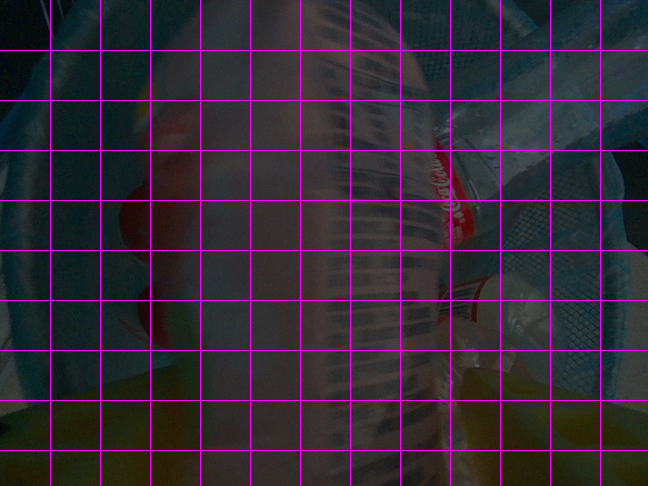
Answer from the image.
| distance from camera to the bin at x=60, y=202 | 4.2 in. |
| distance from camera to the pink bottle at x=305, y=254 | 2.6 in. |
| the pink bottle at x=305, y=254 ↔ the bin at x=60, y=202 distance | 3.2 in. |
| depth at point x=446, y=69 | 9.0 in. |
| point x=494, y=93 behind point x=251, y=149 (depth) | 2.7 in. |
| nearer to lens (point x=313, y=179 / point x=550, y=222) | Point x=313, y=179. |
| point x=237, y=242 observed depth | 2.6 in. |
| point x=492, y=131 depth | 5.3 in. |
